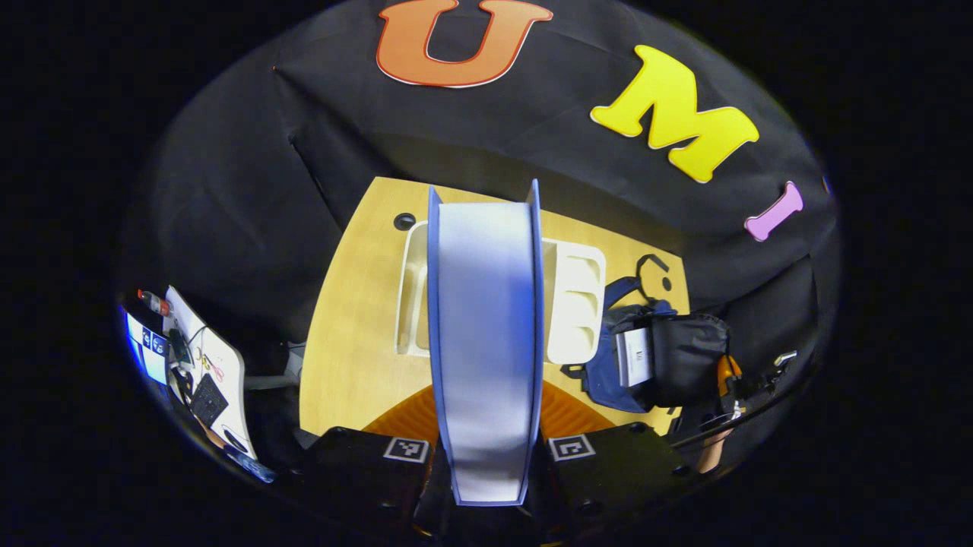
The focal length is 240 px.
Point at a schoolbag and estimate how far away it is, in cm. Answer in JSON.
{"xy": [654, 357], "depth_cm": 46.7}
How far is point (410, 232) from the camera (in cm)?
33.7
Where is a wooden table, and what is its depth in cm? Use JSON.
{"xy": [349, 335], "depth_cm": 41.6}
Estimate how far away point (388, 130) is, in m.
0.40
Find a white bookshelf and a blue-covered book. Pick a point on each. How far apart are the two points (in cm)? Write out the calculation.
White bookshelf: pixel (575, 307), depth ≈ 38.4 cm
Blue-covered book: pixel (484, 335), depth ≈ 9.5 cm
Difference across the image ≈ 15.4 cm
Depth difference = 38.4 - 9.5 = 28.9 cm
Straight-line distance = √(difference across the image² + depth difference²) = √(15.4² + 28.9²) = 32.7 cm
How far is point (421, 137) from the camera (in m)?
0.43
